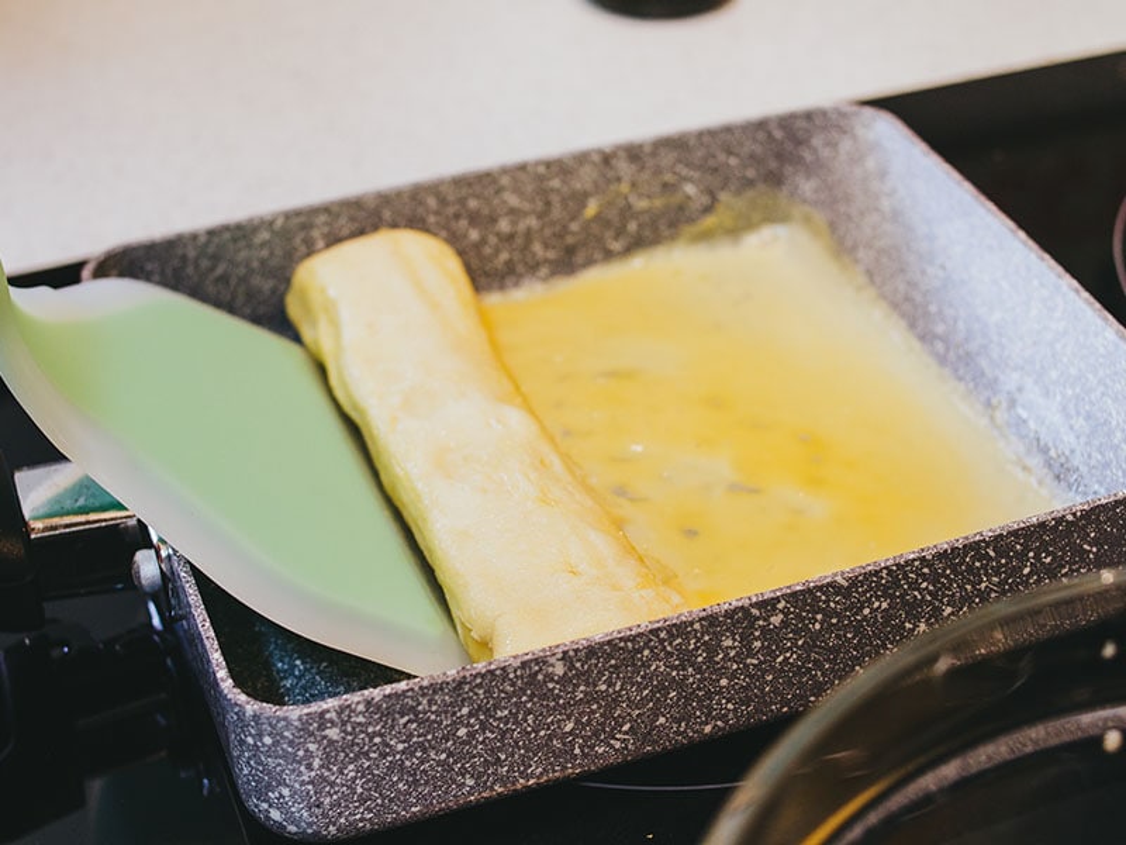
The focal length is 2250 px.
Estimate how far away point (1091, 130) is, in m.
0.70
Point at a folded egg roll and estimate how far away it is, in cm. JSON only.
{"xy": [467, 449], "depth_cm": 53.8}
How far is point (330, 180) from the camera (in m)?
0.72
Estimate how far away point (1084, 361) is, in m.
0.55
